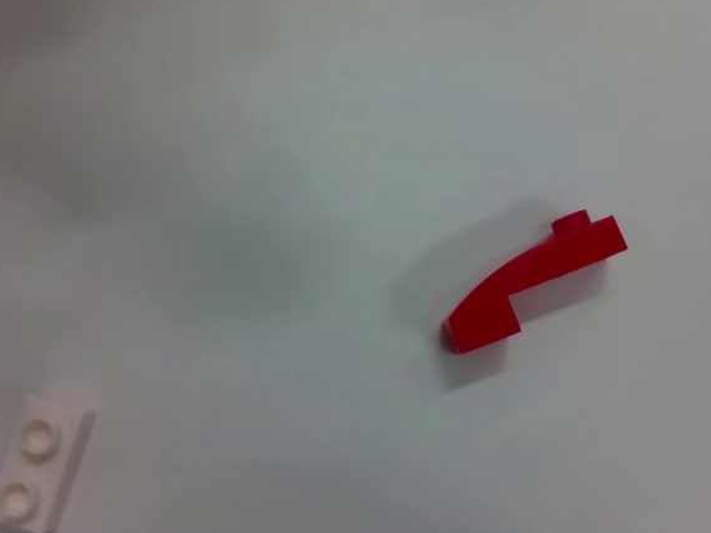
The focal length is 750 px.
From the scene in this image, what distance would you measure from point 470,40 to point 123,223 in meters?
0.104

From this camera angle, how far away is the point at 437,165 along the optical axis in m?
0.200

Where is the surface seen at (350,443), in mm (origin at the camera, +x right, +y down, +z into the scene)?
(-1, 45, 192)

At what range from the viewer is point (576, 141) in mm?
201

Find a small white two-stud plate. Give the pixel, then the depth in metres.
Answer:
(36,476), 0.184 metres

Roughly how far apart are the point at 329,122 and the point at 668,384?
11.0cm

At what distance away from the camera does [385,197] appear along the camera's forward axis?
0.199 m

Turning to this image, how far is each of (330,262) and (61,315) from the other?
7.1 cm

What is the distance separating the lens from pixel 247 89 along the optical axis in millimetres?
202

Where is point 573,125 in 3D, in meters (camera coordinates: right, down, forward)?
(0.057, -0.037, 0.201)

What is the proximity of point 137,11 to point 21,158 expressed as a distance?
0.050 m

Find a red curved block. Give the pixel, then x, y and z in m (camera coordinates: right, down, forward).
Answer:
(531, 283), at (0.043, 0.004, 0.185)

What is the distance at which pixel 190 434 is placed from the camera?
19.2cm

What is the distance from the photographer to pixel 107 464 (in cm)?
19.1

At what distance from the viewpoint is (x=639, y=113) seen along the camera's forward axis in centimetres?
20.2

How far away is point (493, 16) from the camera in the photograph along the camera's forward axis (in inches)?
8.07
